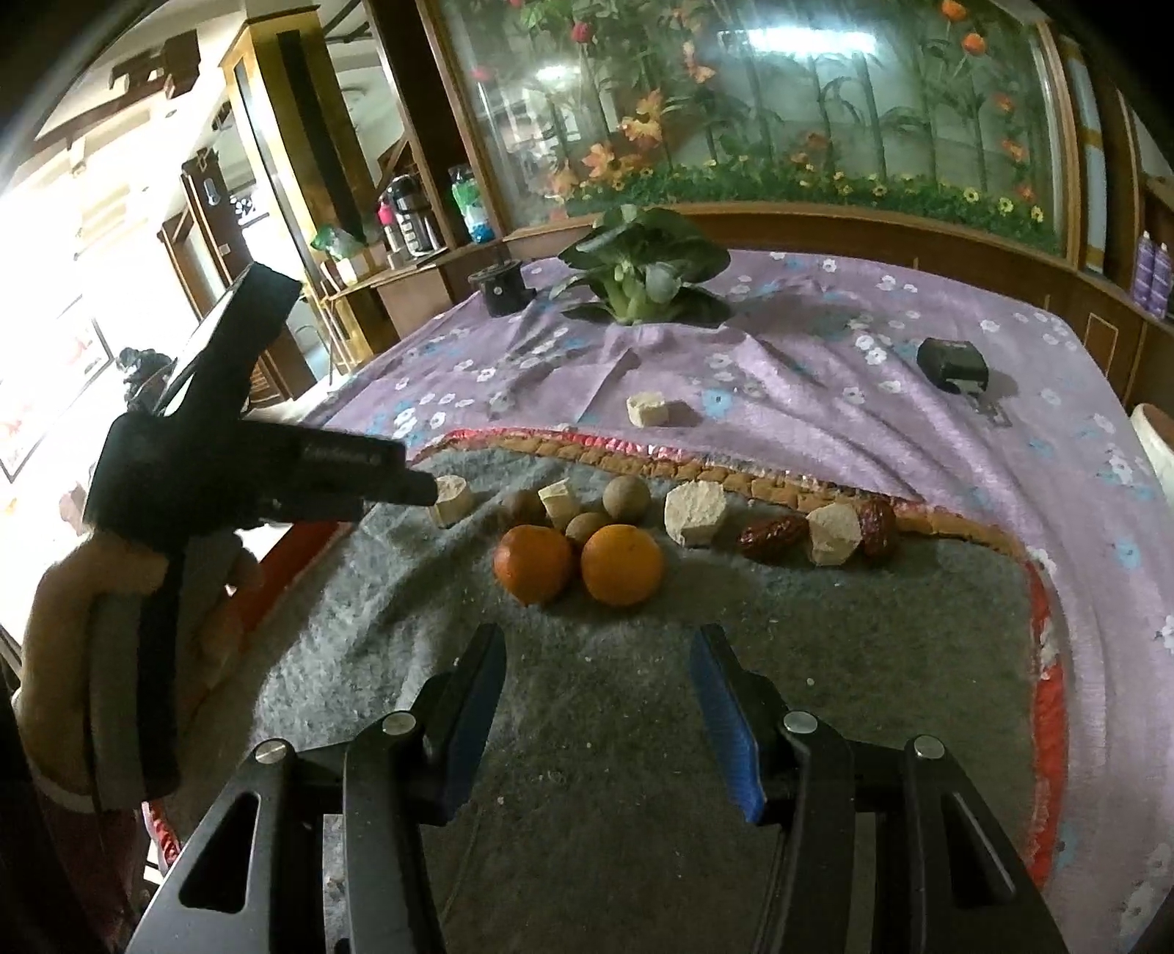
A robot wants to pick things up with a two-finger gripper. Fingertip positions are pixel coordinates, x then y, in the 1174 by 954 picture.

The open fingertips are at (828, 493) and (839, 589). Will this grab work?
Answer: Yes

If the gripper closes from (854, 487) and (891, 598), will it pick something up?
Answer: Yes

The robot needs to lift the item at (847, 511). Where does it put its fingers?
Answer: [[813, 500], [821, 578]]

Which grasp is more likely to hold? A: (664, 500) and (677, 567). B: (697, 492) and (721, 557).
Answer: B

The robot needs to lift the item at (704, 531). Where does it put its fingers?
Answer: [[702, 473], [708, 590]]

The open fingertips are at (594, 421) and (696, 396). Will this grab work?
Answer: No

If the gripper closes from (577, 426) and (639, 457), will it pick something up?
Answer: No

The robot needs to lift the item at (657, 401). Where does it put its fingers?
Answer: [[614, 405], [685, 417]]

